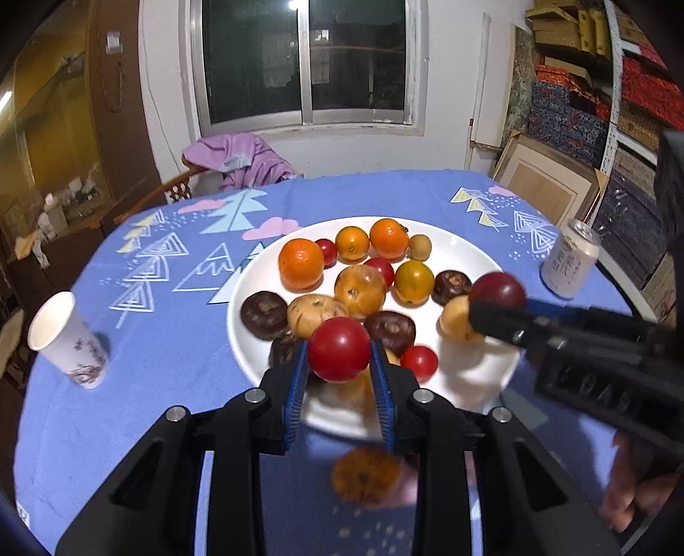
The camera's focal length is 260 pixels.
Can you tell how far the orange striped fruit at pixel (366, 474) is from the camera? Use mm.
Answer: Looks like 118 mm.
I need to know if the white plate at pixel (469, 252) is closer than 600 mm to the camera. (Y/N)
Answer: Y.
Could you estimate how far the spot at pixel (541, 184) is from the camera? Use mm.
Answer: The spot at pixel (541, 184) sits about 912 mm away.
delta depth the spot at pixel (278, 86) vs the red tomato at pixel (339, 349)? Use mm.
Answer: 924 mm.
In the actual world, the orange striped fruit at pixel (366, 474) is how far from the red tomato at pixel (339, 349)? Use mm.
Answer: About 82 mm, straight-line.
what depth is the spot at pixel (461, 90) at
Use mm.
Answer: 981 mm.
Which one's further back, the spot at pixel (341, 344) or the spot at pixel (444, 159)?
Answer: The spot at pixel (444, 159) is the more distant one.
